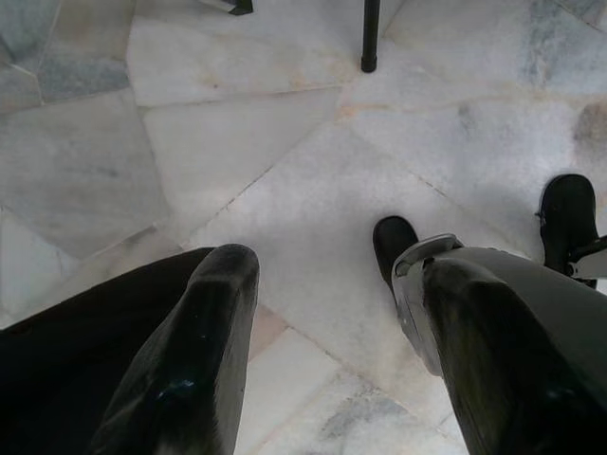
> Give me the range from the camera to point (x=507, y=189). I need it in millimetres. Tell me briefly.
In this image, the depth of point (x=507, y=189) is roughly 610 mm.
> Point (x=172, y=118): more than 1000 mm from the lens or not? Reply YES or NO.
NO
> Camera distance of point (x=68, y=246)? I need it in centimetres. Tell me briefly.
Seen from the camera, point (x=68, y=246) lies at a depth of 71.0 cm.
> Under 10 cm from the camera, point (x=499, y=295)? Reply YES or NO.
YES
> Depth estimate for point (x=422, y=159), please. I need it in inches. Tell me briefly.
Relative to the camera, point (x=422, y=159) sits at a depth of 24.4 in.
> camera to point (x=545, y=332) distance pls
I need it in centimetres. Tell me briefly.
Looking through the camera, point (x=545, y=332) is about 6.4 cm away.
